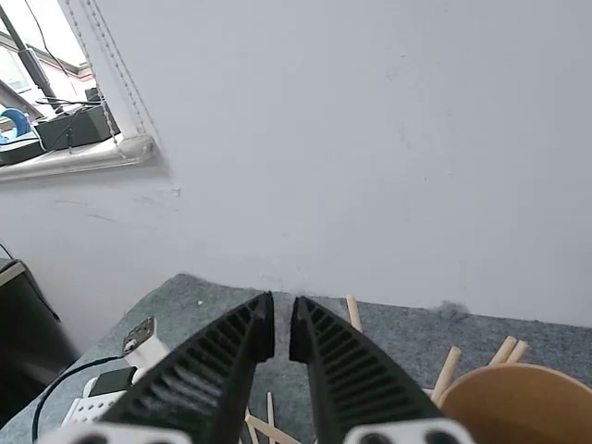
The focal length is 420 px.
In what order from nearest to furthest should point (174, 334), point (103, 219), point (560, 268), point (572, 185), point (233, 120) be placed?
1. point (572, 185)
2. point (560, 268)
3. point (233, 120)
4. point (174, 334)
5. point (103, 219)

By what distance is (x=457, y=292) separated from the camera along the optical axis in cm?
49.2

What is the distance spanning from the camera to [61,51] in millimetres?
832

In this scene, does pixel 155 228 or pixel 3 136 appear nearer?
pixel 155 228

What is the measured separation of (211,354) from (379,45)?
0.35m

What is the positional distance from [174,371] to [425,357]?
433mm

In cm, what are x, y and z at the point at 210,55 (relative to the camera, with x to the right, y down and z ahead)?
(-10.5, -18.5, 46.5)

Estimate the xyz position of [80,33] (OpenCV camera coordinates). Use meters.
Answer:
(-0.284, -0.239, 0.529)

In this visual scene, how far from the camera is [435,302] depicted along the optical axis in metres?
0.52

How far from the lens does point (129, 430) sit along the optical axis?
74mm

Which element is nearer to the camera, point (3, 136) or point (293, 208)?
point (293, 208)

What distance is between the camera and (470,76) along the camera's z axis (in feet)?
1.18

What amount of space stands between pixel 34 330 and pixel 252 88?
44.70 inches

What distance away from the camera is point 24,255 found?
100.1 centimetres

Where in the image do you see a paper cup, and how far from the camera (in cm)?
(518,403), 20.9 cm

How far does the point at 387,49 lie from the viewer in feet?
1.24

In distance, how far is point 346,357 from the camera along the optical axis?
99 millimetres

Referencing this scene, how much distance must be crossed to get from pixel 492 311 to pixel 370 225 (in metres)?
0.17

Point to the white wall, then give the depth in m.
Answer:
(370, 139), 0.433 m
